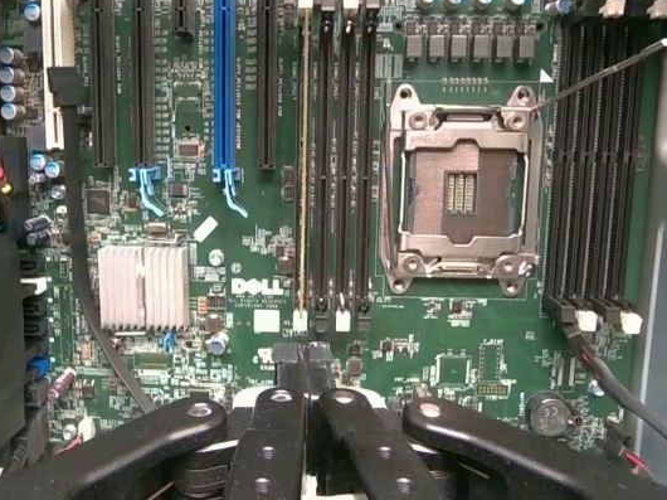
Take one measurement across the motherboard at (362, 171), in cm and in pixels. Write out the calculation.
Actual span ≈ 30.7 cm
Endpoints: (32, 171), (647, 171)
Span in the image = 647 − 32 = 615 px
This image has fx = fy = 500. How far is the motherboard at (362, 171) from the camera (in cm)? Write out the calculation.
Depth = focal length × actual span ÷ span in the image = 500 × 30.7 ÷ 615 = 25.0 cm
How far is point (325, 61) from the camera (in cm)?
24.1
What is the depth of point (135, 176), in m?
0.239
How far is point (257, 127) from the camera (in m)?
0.248
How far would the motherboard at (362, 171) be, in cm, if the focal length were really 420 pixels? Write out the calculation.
Depth = focal length × actual span ÷ span in the image = 420 × 30.7 ÷ 615 = 21.0 cm
